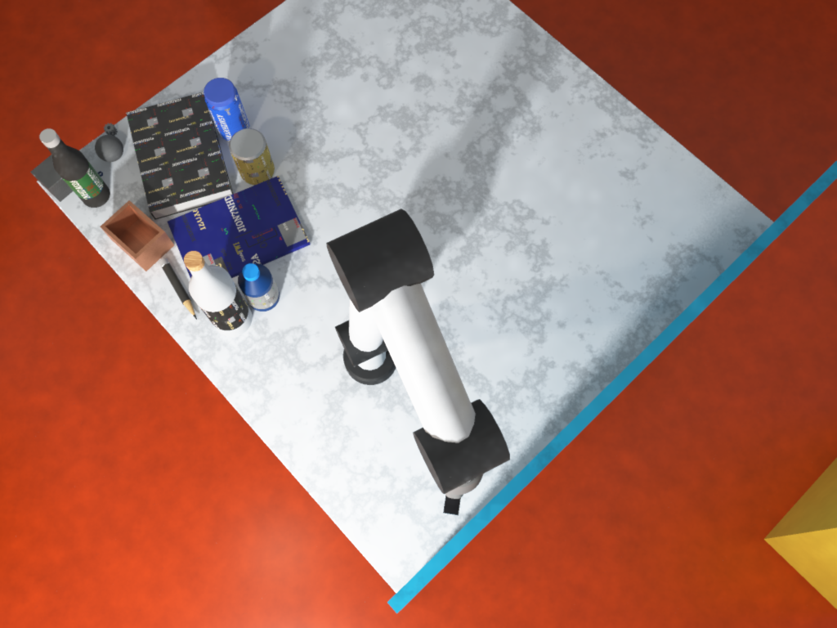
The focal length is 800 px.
quick q: the can at (x=252, y=156) under 80 centimeters from the cam? Answer: no
What distance is the spot at (x=263, y=275) from the camera at? Tell me briefly. Answer: Relative to the camera, the spot at (x=263, y=275) sits at a depth of 150 centimeters.
Tell me the distance from the viewpoint to the book at (x=178, y=155). Tell me briefly. Answer: The camera is separated from the book at (x=178, y=155) by 167 centimeters.
Camera distance of the ball at (x=109, y=148)? Tell me briefly. Answer: In camera coordinates, the ball at (x=109, y=148) has a depth of 166 centimeters.
Measure how far the can at (x=252, y=156) and the book at (x=178, y=155) are from each other. Tell me briefly. Answer: The straight-line distance between the can at (x=252, y=156) and the book at (x=178, y=155) is 19 centimeters.
